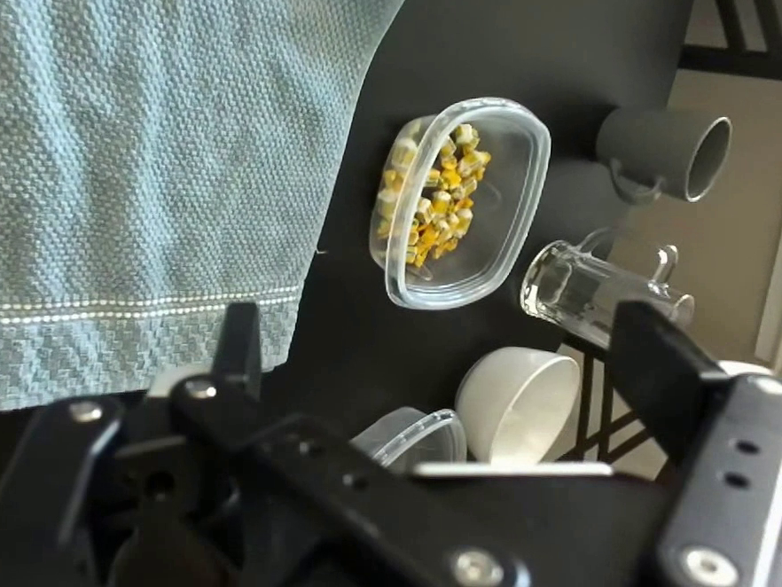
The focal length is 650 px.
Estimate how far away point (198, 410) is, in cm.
10.9
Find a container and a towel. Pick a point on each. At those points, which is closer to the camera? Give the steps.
Container: at (457, 277), depth: about 56.9 cm
Towel: at (48, 118), depth: about 32.8 cm
Compare the depths: 32.8 < 56.9
Closer to the camera: towel
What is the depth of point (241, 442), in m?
0.096
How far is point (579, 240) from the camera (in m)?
0.762
